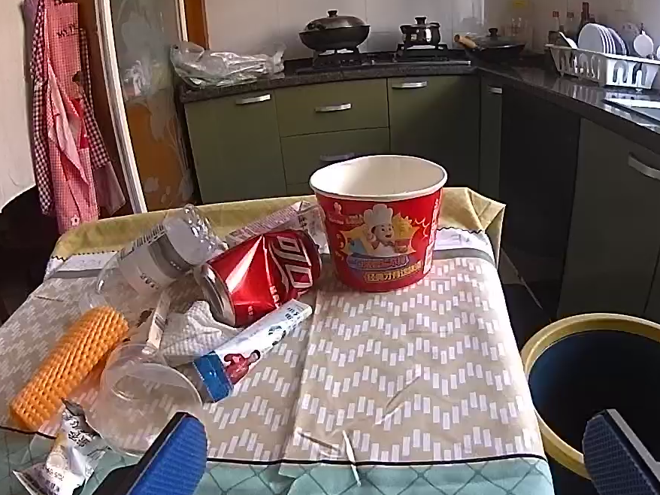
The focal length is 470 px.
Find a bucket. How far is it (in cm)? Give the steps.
Pixel: (379, 221)
Endpoints: (326, 236), (439, 207)
Size in pixels = √((439 − 326)² + (236 − 207)²) = 117 px
Physical size ≈ 11.4 cm
Depth = focal length × physical size ÷ size in pixels = 470 × 11.4 ÷ 117 = 45.8 cm
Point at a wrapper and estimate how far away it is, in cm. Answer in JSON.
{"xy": [66, 458], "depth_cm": 25.2}
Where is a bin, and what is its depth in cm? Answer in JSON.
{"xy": [626, 390], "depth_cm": 49.0}
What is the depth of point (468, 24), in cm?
212.3
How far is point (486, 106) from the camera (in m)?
1.763
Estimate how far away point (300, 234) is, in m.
0.453
